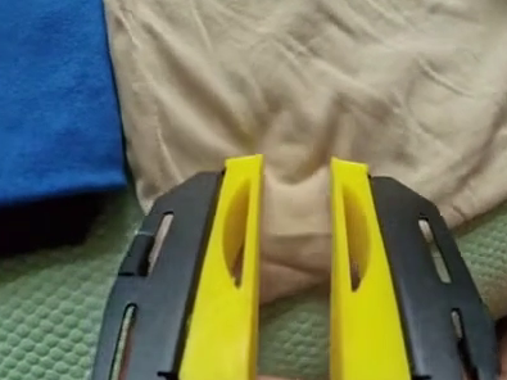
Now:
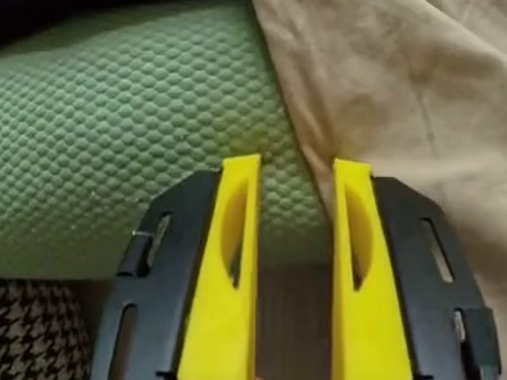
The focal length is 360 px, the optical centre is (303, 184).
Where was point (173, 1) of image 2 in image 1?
[9, 260]
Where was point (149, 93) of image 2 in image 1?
[16, 374]
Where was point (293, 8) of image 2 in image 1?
hidden
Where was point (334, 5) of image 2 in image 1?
hidden
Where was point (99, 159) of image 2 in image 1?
out of view
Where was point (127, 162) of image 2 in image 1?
out of view
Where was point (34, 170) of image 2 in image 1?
out of view
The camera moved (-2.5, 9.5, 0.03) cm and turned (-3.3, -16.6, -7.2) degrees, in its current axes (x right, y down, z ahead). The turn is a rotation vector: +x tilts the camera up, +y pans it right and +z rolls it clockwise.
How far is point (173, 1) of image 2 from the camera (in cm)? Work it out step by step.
In image 1: (9, 260)
Lens distortion: too large to triangulate
Depth: about 14.9 cm
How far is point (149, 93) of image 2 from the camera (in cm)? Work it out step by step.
In image 1: (16, 374)
Lens distortion: too large to triangulate
Depth: about 14.0 cm
